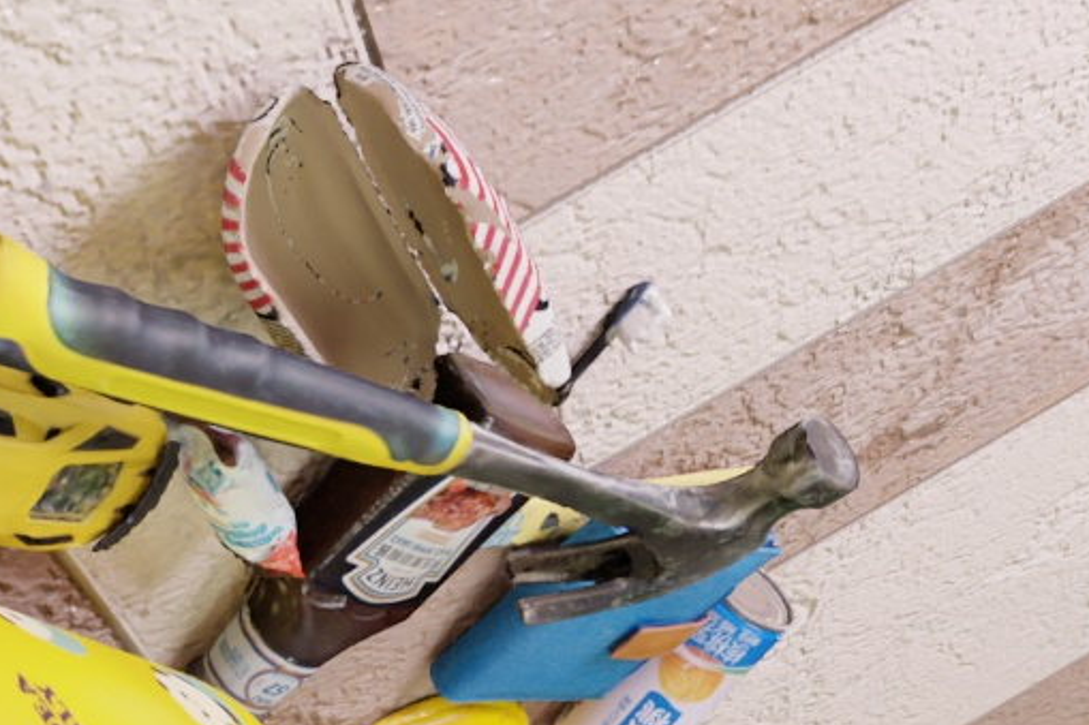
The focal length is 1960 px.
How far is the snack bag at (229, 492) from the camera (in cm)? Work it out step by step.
Edges: (196, 424), (284, 577)
Physical size parallel to the image plane ≈ 6.1 cm
Apparent size = √((284 − 196)² + (577 − 424)²) = 177 px
Distance from the camera = focal length × physical size ÷ apparent size = 1960 × 6.1 ÷ 177 = 67.5 cm
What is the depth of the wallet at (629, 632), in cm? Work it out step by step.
Edges: (430, 679), (779, 551)
Physical size parallel to the image plane ≈ 16.3 cm
Apparent size = √((779 − 430)² + (679 − 551)²) = 372 px
Distance from the camera = focal length × physical size ÷ apparent size = 1960 × 16.3 ÷ 372 = 85.9 cm
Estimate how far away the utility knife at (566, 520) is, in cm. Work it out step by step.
Edges: (516, 512), (745, 473)
Physical size parallel to the image plane ≈ 10.1 cm
Apparent size = √((745 − 516)² + (512 − 473)²) = 232 px
Distance from the camera = focal length × physical size ÷ apparent size = 1960 × 10.1 ÷ 232 = 85.3 cm
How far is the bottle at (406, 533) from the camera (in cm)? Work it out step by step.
Edges: (523, 384), (221, 689)
Physical size parallel to the image plane ≈ 16.5 cm
Apparent size = √((523 − 221)² + (689 − 384)²) = 429 px
Distance from the camera = focal length × physical size ÷ apparent size = 1960 × 16.5 ÷ 429 = 75.4 cm
